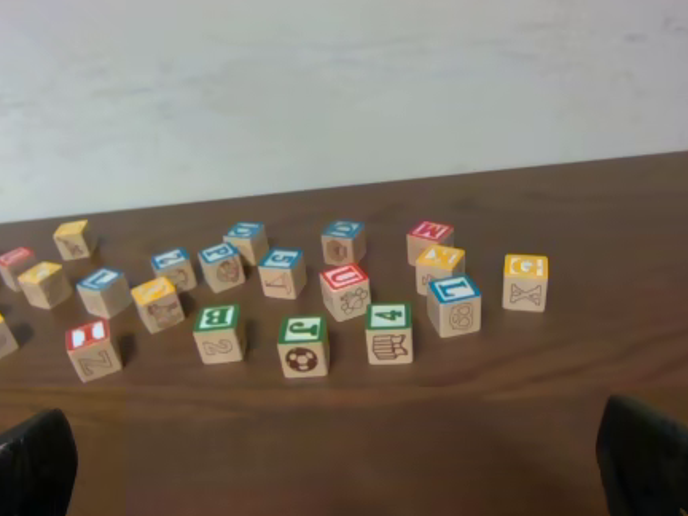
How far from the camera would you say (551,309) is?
38.3 centimetres

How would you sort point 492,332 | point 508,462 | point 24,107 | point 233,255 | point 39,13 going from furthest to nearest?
point 24,107
point 39,13
point 233,255
point 492,332
point 508,462

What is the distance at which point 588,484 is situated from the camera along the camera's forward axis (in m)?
0.263

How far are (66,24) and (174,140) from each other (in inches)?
6.25

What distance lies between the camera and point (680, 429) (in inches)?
3.09

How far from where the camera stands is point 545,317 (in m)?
0.377

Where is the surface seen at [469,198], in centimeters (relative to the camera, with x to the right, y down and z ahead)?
(13.3, -6.4, 55.9)

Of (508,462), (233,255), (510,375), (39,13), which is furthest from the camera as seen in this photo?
(39,13)

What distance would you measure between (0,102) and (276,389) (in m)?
0.494

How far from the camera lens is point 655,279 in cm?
40.3

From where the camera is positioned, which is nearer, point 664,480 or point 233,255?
point 664,480

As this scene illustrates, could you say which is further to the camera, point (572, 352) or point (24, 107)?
point (24, 107)

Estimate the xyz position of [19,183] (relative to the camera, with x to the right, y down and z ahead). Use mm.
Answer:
(-402, -92, 623)

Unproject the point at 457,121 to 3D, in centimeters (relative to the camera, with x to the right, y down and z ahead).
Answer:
(12.7, -15.3, 58.7)

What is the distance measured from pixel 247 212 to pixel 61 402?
0.295 meters

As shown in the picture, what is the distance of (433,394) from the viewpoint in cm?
32.5

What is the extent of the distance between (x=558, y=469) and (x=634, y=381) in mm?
86

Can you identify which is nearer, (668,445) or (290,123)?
(668,445)

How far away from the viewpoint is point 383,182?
61.9 cm

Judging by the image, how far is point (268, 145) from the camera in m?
0.599

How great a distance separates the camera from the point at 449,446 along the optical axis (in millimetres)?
290

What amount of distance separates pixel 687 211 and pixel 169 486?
0.491 metres

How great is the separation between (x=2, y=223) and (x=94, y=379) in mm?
403
